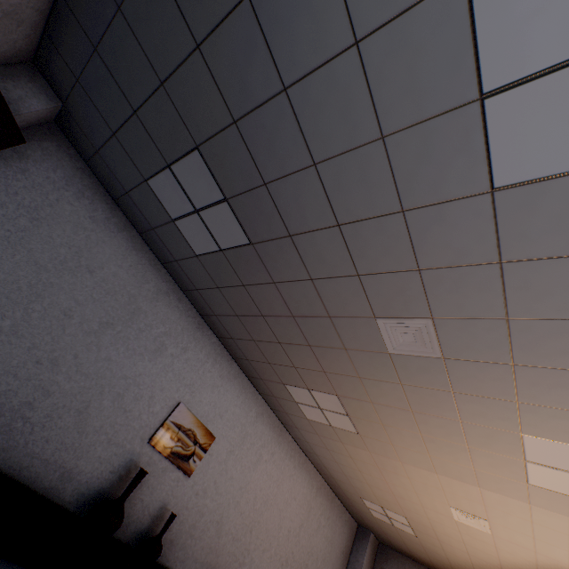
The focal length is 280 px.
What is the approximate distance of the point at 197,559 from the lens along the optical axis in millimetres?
4293

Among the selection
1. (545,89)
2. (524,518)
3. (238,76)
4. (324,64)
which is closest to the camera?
(545,89)

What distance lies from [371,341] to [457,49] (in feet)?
7.75

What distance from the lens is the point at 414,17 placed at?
1366 mm

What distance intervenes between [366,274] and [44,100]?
3.65 m

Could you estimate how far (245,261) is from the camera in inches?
124

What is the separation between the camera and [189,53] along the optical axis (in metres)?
2.01

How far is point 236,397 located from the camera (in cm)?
504

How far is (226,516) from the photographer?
15.5ft

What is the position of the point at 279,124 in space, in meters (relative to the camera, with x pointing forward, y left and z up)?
(2.01, 0.03, 1.13)

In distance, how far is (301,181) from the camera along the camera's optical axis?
221 centimetres

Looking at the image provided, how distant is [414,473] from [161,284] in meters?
4.78

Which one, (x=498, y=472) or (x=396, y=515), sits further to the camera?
(x=396, y=515)

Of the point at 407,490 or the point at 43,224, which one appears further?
the point at 407,490

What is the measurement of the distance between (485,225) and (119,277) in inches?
154

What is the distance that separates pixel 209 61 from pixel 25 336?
10.4ft

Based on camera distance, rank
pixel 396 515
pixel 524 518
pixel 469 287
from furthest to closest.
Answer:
pixel 396 515 → pixel 524 518 → pixel 469 287

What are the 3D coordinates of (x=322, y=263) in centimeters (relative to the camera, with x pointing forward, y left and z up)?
(263, -35, 19)

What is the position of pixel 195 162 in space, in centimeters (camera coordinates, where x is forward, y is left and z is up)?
(262, 82, 112)

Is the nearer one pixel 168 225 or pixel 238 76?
pixel 238 76

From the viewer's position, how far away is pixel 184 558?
13.6 feet

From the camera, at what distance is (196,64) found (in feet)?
6.68

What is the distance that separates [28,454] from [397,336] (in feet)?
12.9
